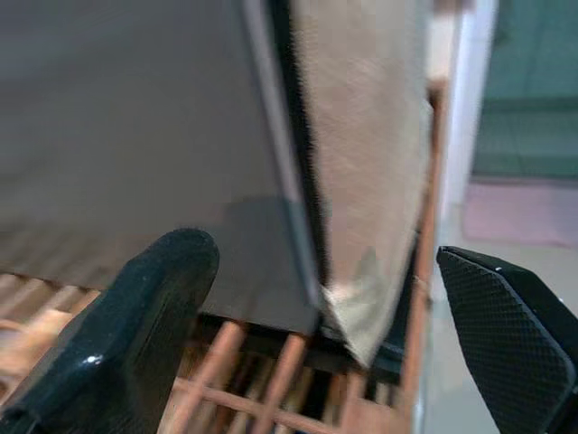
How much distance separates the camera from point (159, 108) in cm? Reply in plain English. Looking through the camera, point (159, 108) is about 16.2 centimeters away.
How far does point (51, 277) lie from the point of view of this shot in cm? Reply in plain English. Looking through the camera, point (51, 277) is about 32.8 centimeters away.
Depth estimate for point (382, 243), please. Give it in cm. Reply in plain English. The camera is separated from point (382, 243) by 20.4 centimeters.
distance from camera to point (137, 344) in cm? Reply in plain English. The camera is separated from point (137, 344) by 6.1 centimeters.
